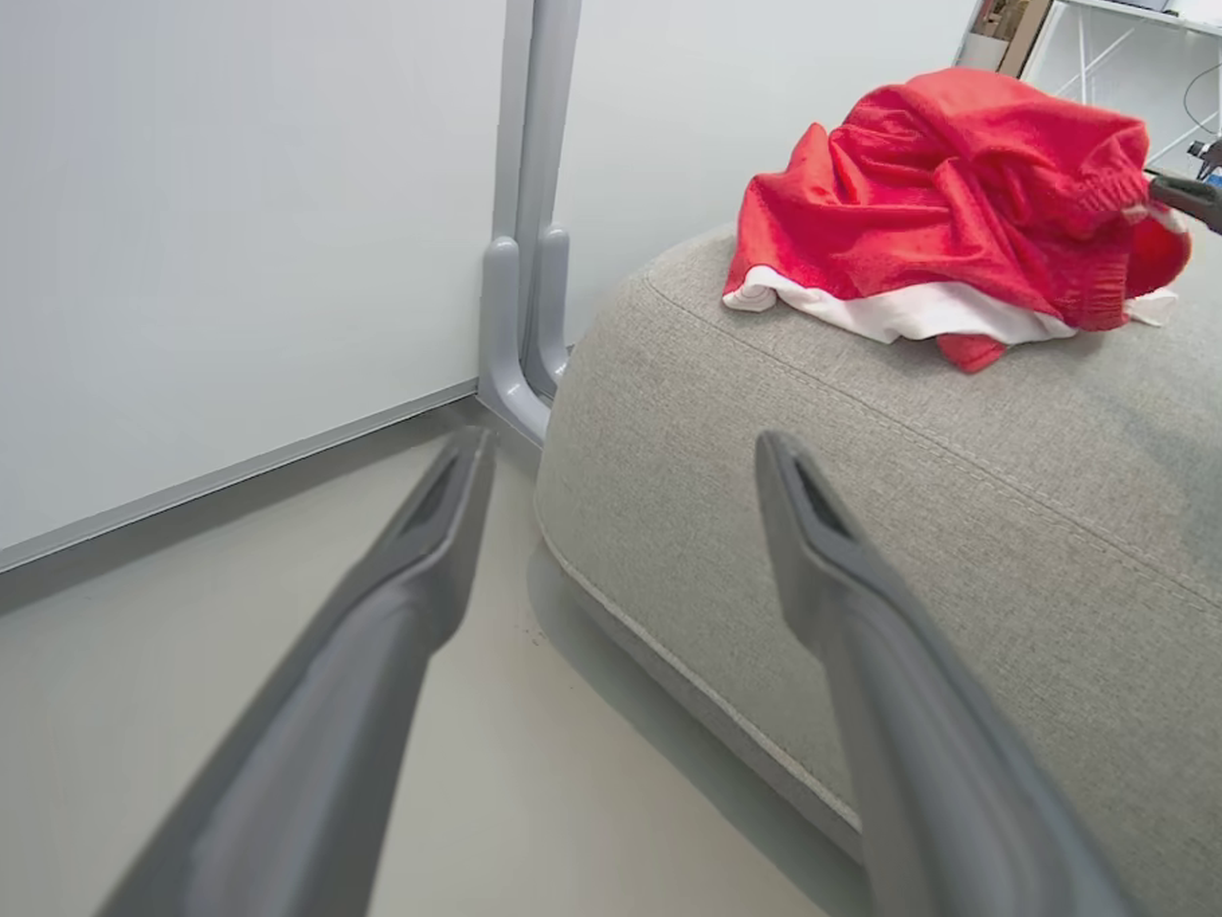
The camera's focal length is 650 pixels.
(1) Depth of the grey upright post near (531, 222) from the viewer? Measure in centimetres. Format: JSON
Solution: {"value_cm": 66}
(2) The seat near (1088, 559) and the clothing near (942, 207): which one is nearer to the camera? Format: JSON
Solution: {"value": "seat"}
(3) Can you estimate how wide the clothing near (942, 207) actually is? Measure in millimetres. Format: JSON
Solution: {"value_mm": 211}
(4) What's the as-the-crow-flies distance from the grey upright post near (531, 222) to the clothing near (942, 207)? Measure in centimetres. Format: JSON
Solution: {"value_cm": 42}
